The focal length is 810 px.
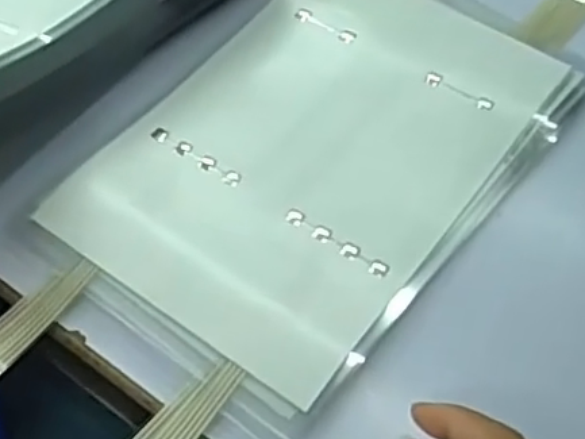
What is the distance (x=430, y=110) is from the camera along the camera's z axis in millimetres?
455

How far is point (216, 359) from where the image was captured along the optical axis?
36.2 centimetres

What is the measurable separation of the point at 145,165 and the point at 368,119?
0.414ft

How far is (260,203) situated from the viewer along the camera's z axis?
0.414 meters

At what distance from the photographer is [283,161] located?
0.433 metres

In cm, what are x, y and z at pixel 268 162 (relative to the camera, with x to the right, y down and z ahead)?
(-1.4, -3.0, 43.0)

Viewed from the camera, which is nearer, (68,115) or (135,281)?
(135,281)

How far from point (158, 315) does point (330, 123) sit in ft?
0.488

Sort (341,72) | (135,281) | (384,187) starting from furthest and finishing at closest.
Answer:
1. (341,72)
2. (384,187)
3. (135,281)

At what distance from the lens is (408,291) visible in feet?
1.261

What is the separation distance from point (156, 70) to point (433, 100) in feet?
0.524

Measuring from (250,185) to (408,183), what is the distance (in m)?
0.083

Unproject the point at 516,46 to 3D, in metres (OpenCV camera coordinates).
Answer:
(0.131, -0.101, 0.482)

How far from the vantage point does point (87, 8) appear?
406 millimetres

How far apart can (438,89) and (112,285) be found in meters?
0.213

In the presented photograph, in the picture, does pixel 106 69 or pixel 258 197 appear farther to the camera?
pixel 106 69

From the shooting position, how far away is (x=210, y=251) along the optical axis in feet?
1.304

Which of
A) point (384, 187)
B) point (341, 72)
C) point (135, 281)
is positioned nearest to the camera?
point (135, 281)

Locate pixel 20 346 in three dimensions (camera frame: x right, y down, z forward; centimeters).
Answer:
(-12.7, 5.9, 37.0)

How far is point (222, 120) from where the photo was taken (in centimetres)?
44.7

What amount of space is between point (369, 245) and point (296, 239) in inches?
1.42

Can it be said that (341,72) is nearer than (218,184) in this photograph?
No

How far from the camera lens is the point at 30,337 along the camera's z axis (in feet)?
1.217
